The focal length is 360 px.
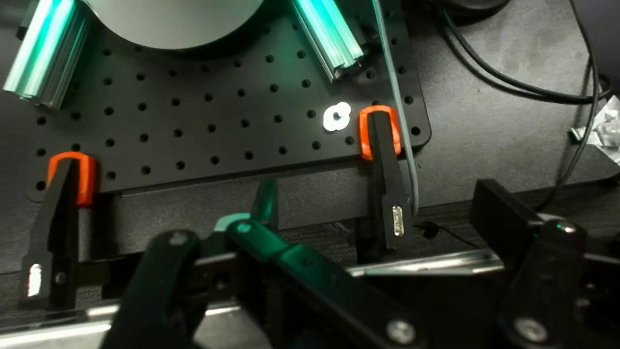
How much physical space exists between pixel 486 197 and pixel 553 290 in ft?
0.24

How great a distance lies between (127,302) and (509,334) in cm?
8.2

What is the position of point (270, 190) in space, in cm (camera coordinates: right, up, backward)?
(-1.7, -0.6, -14.5)

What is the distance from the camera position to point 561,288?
0.08 m

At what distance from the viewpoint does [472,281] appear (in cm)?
9.3

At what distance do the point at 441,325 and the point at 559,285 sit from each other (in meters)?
0.03

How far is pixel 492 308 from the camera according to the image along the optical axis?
0.08 m

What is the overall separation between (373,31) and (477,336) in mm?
256

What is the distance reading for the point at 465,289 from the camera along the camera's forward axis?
0.294ft

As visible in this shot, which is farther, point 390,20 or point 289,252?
point 390,20

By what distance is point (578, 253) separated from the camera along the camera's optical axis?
0.324 feet

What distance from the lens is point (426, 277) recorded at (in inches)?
3.70

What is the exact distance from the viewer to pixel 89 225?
0.26 metres

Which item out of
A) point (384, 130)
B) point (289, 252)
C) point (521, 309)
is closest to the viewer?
point (521, 309)

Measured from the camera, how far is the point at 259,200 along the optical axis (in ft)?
0.45

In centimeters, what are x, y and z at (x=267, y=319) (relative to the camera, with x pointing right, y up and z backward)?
(-1.3, -4.1, -10.2)

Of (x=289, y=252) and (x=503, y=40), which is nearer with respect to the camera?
(x=289, y=252)

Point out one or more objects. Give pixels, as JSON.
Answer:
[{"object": "black perforated plate", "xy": [208, 111]}]
